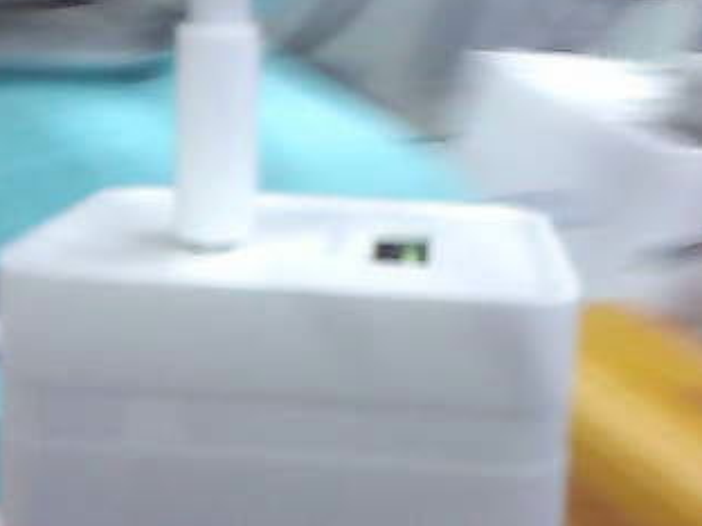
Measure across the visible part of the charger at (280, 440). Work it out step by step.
Actual size ~ 4.0 cm
Edge pixels: (3, 440), (563, 440)
Apparent size = 563 - 3 = 560 px
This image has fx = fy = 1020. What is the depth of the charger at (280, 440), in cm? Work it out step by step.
Depth = focal length * actual size / apparent size = 1020 * 4.0 / 560 = 7.3 cm
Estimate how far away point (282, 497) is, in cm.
7.2
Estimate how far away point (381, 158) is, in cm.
37.7
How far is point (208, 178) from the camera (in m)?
0.08
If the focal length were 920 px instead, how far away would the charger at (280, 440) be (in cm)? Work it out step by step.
Depth = focal length * actual size / apparent size = 920 * 4.0 / 560 = 6.6 cm
